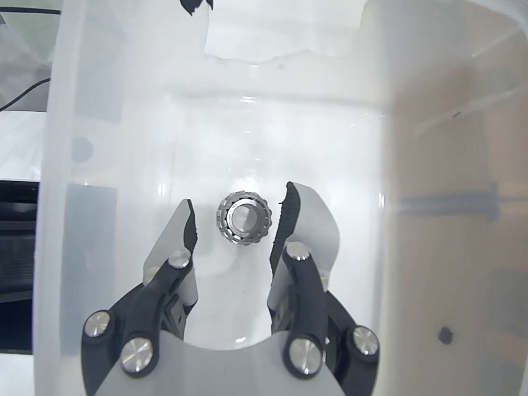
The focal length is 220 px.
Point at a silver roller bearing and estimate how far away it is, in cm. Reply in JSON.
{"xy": [244, 216], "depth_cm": 15.4}
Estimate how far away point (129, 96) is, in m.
0.162
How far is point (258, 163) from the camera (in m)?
0.165
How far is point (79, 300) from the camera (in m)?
0.079
